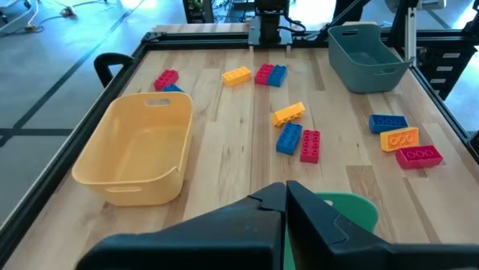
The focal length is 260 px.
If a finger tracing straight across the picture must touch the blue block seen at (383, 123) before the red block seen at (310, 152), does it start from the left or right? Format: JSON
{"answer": "right"}
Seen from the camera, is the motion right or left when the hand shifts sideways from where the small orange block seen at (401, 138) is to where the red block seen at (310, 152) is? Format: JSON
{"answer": "left"}
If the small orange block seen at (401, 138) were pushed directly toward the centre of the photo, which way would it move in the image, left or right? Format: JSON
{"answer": "left"}
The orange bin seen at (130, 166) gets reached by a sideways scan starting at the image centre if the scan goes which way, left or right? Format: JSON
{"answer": "left"}
